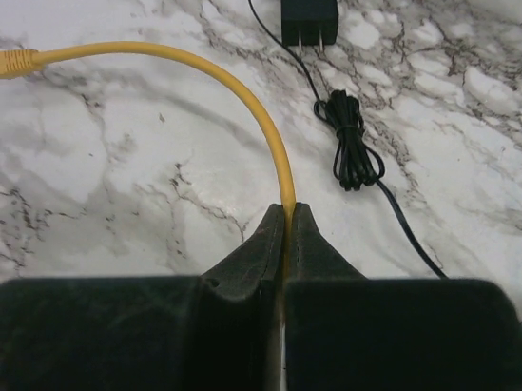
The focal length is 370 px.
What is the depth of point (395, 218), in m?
0.21
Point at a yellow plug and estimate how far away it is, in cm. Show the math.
Pixel: (17, 63)
Edge pixels: (19, 49), (21, 75)
Span in the image = √((21 − 19)² + (75 − 49)²) = 26 px
True span ≈ 1.3 cm
Depth = focal length × true span / span in the image = 370 × 1.3 / 26 = 18.5 cm
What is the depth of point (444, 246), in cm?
20.6
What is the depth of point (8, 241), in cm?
20.0
